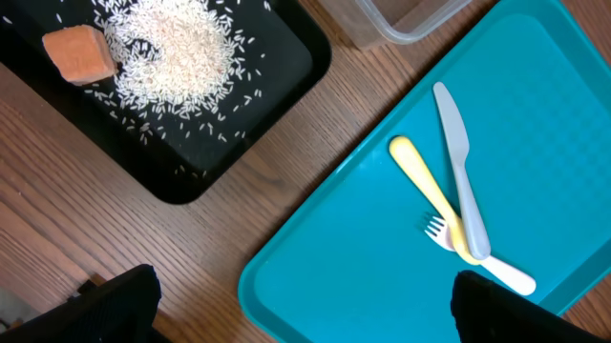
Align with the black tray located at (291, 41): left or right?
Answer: Left, that's it.
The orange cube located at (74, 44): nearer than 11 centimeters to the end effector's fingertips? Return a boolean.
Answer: False
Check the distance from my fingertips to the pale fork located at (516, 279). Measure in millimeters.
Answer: Something like 343 millimeters.
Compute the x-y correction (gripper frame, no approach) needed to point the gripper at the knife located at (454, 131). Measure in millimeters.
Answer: To center the knife located at (454, 131) on the tool axis, the gripper moves 143 millimeters to the right and 23 millimeters down.
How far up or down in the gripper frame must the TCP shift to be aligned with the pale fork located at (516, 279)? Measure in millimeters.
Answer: The gripper's vertical error to the pale fork located at (516, 279), expressed in its own frame, is 180 millimeters down.
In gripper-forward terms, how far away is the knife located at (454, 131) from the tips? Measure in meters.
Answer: I'd say 0.214 meters.
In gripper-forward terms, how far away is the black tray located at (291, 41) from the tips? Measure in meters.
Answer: Around 0.223 meters forward.
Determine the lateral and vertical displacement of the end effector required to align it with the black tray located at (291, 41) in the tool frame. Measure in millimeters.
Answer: You'd move 13 millimeters to the left and 56 millimeters up.
